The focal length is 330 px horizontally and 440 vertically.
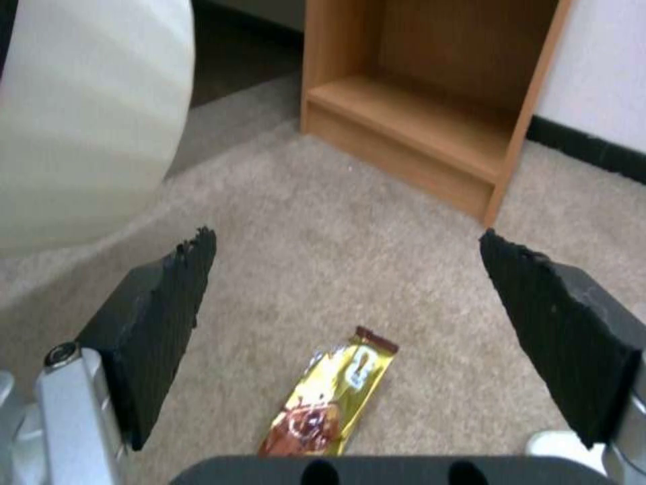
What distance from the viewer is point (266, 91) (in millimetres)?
832

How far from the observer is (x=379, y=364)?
301mm

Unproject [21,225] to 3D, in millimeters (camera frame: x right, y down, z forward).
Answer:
(-150, -7, 159)

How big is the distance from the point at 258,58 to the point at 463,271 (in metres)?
0.81

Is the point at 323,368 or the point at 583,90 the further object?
the point at 583,90

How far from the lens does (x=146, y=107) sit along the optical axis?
0.19 meters

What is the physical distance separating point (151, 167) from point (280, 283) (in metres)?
0.22

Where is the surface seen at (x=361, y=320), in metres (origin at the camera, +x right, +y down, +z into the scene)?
(0.043, 0.067, 0.389)

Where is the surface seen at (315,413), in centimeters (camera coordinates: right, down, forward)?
(-0.8, 11.4, 29.5)

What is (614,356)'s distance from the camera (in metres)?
0.07

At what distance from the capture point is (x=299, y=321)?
378mm

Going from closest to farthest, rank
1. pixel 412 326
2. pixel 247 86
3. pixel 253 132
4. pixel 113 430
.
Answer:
pixel 113 430 < pixel 412 326 < pixel 253 132 < pixel 247 86

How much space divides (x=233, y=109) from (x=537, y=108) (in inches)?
27.76

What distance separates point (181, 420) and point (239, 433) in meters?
0.05

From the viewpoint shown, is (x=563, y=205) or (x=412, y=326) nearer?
(x=412, y=326)

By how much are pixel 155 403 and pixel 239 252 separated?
366mm

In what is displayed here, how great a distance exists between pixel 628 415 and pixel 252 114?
2.444 feet

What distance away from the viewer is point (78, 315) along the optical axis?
1.165 ft

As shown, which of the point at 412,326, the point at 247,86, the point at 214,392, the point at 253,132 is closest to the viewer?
the point at 214,392

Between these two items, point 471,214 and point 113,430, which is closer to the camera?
point 113,430

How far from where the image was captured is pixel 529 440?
30.9 centimetres

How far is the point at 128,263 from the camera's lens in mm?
413

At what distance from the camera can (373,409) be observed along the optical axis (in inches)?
12.59
